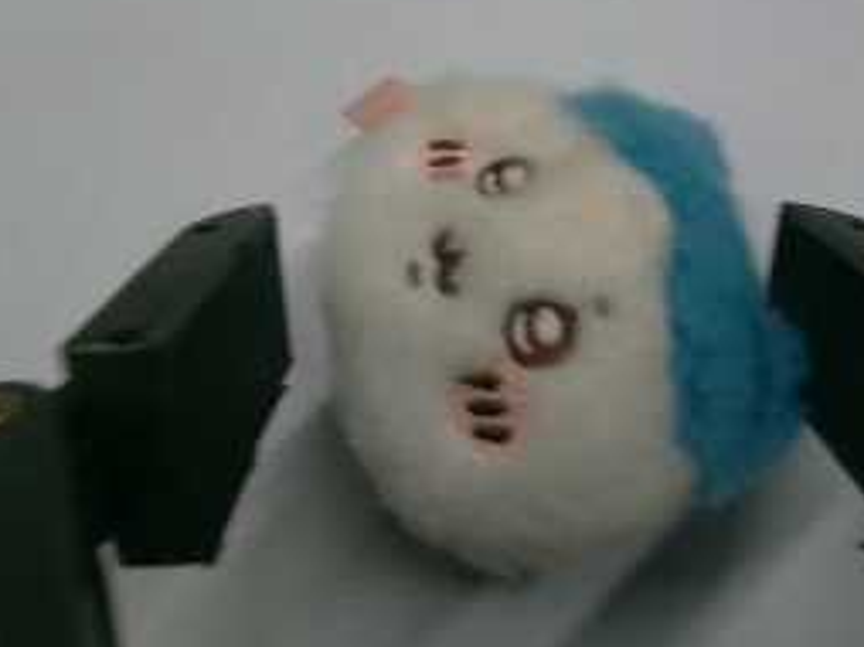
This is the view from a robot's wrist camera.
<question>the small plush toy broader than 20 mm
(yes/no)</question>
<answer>Yes.</answer>
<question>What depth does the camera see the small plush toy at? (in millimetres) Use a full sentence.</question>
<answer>The image puts the small plush toy at a depth of 87 mm.</answer>
